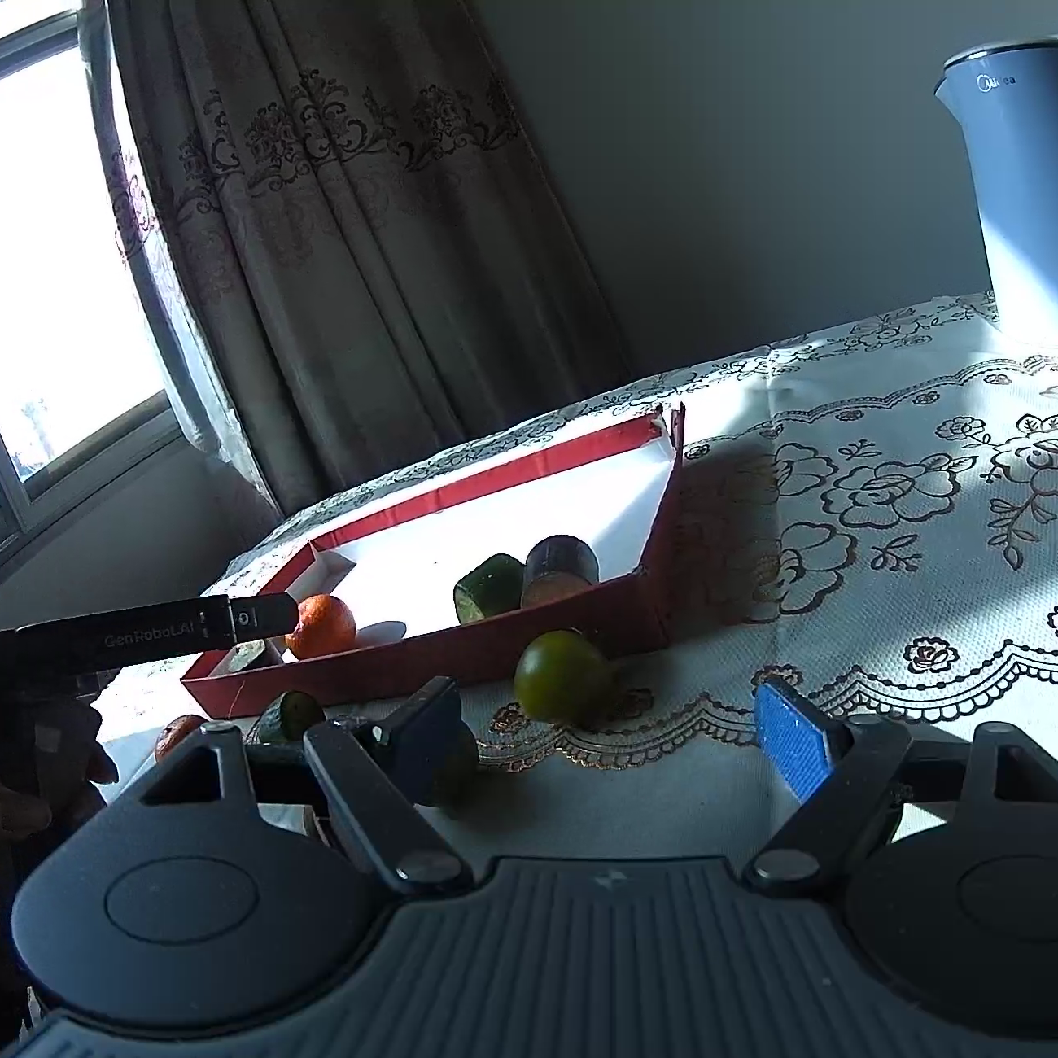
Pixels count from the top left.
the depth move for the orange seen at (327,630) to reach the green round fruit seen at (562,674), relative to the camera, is closer
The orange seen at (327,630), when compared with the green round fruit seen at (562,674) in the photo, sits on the left.
